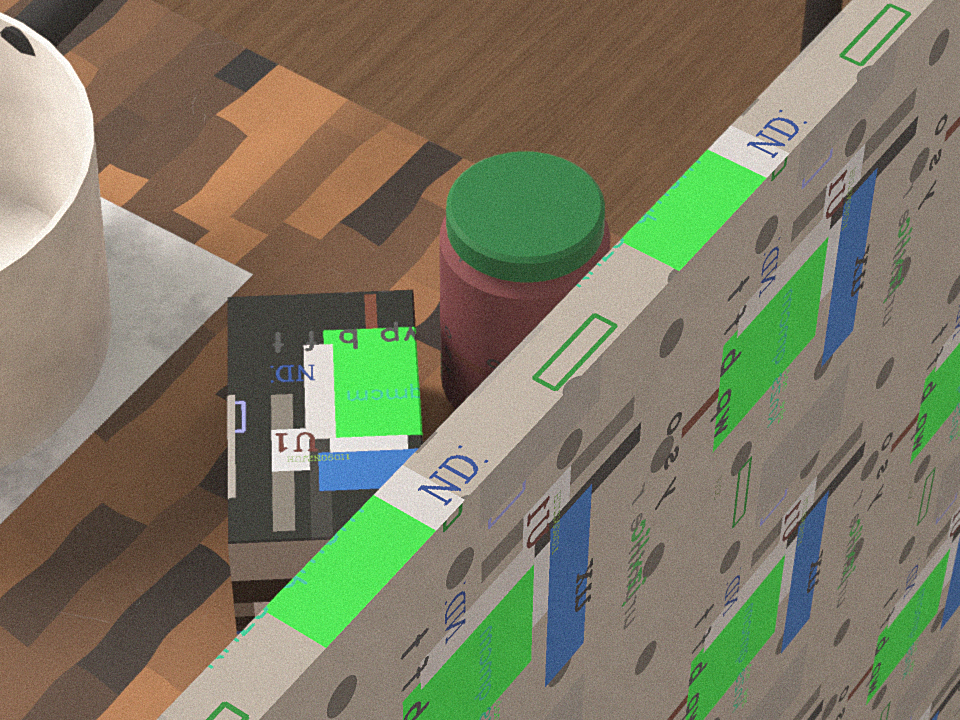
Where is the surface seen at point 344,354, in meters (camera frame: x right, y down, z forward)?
(-0.056, -0.002, 1.177)

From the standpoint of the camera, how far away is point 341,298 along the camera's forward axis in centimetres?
119.9

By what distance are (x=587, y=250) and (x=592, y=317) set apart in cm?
38.6

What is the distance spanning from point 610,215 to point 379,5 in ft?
1.169

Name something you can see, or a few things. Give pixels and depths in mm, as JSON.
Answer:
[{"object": "box", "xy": [312, 425], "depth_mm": 1151}]

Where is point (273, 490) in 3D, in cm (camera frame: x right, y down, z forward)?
(-8.2, 5.2, 112.8)

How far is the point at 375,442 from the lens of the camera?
1.145 m

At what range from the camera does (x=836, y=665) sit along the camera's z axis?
1.128 metres

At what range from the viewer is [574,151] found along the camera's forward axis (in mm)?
2591

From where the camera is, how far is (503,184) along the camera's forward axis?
1.173 m

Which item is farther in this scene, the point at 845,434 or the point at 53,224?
the point at 53,224

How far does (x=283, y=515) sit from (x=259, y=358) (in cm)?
8.5

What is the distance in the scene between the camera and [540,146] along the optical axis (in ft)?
8.515

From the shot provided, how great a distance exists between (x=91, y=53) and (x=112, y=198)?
103mm

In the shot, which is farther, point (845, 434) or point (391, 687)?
point (845, 434)

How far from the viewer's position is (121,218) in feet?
4.317

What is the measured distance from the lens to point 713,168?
0.811 m

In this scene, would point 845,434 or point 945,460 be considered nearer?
point 845,434
